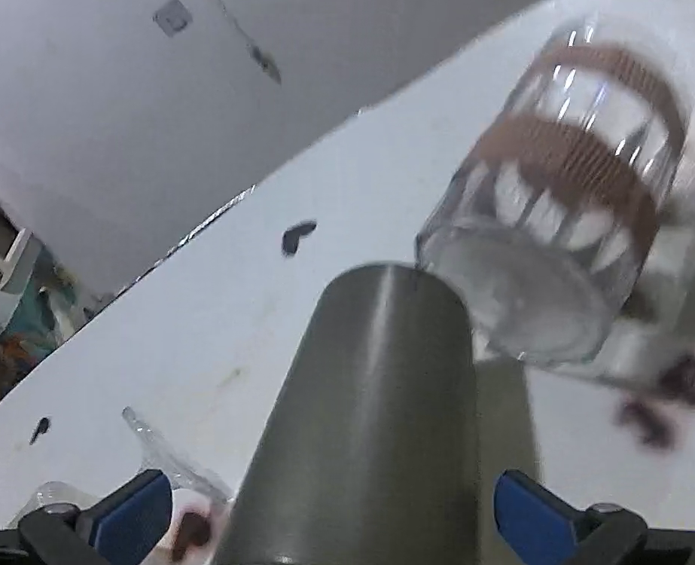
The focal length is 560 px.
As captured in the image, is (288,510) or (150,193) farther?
(150,193)

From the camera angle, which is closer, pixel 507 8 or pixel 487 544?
pixel 487 544

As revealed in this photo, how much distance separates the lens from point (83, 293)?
105.2 centimetres

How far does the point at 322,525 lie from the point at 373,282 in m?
0.08

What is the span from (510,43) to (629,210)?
0.29 m

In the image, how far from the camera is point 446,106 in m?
0.38

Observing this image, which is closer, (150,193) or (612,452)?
(612,452)

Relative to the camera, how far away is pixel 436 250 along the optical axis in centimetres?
18.5

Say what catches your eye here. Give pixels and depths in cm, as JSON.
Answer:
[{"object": "white table", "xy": [199, 325], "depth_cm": 34.9}, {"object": "grey metal cup", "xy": [364, 444], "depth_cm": 12.4}]

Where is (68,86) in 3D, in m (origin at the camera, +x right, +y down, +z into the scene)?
(-0.494, -0.366, 0.880)

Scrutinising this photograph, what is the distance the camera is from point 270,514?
0.377 feet

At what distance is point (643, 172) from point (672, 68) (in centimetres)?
17.5

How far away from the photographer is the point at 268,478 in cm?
12.4

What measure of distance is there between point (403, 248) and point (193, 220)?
86.5 cm

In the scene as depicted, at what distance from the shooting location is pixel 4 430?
420mm

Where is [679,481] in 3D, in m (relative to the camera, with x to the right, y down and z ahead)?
(0.101, 0.057, 0.141)

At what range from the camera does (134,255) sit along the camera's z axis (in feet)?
3.52

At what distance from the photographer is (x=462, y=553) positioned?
0.12 metres
